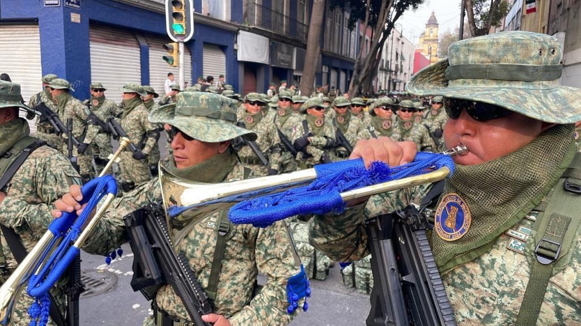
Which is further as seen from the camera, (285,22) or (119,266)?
(285,22)

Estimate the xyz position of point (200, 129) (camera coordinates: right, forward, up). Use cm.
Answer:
(-52, 243, 19)

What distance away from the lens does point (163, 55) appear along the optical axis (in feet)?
55.7

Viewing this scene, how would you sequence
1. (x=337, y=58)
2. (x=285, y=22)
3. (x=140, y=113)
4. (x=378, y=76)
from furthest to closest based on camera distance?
(x=378, y=76) → (x=337, y=58) → (x=285, y=22) → (x=140, y=113)

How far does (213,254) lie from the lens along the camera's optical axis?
225cm

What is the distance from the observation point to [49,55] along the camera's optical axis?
1259cm

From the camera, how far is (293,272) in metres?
2.13

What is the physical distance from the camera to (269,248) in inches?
86.6

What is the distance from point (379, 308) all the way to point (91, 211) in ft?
4.95

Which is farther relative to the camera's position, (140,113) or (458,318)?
(140,113)

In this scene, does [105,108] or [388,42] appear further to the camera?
[388,42]

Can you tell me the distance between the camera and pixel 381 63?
189 ft

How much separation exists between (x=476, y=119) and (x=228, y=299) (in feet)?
5.12

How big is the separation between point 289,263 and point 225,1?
2096cm

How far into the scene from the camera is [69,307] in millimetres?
2744

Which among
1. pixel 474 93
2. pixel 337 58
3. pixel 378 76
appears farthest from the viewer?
pixel 378 76

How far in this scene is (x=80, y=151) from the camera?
8336 mm

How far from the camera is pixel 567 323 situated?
4.28ft

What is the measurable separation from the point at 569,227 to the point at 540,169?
7.9 inches

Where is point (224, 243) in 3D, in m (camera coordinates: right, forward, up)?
(-0.35, 2.21, -0.43)

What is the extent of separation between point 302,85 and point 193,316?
1578 centimetres

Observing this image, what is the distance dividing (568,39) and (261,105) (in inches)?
336

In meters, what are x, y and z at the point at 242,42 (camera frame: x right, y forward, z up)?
(-2.53, 22.27, 6.46)
